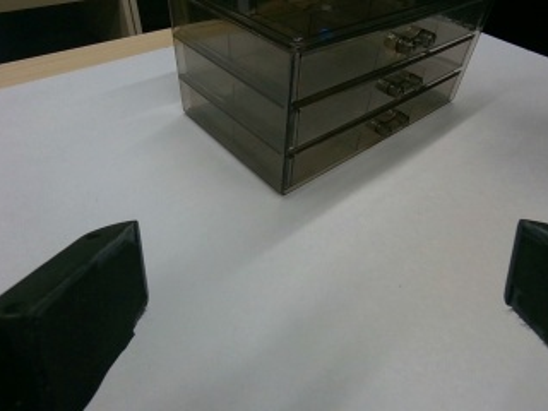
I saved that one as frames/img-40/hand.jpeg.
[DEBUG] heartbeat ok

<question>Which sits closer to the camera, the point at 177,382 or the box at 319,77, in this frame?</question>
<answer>That would be the point at 177,382.</answer>
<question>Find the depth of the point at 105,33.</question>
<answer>It's about 69.8 inches away.</answer>
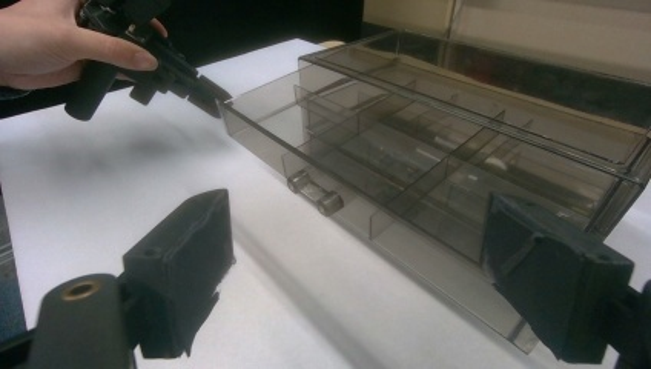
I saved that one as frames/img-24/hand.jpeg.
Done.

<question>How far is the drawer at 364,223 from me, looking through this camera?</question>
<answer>That's 6.6 inches.</answer>
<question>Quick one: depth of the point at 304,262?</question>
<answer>It's 9.6 inches away.</answer>
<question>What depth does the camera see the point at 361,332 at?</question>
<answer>The point at 361,332 sits about 8.0 inches away.</answer>
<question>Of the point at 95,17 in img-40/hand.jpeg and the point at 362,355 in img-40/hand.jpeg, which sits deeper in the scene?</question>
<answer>Farther: the point at 95,17 in img-40/hand.jpeg</answer>
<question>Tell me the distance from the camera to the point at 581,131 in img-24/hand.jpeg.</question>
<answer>9.9 inches.</answer>
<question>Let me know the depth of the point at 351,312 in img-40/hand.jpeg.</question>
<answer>I'd estimate 8.1 inches.</answer>
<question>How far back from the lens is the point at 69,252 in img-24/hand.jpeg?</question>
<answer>Maybe 10.1 inches.</answer>
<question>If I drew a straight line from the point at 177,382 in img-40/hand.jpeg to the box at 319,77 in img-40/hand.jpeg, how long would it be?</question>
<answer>Approximately 7.0 inches.</answer>
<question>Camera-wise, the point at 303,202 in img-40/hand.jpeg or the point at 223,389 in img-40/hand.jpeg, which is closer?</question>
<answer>The point at 223,389 in img-40/hand.jpeg, by the look of it.</answer>
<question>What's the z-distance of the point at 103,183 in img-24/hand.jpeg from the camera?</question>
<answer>The depth is 12.7 inches.</answer>
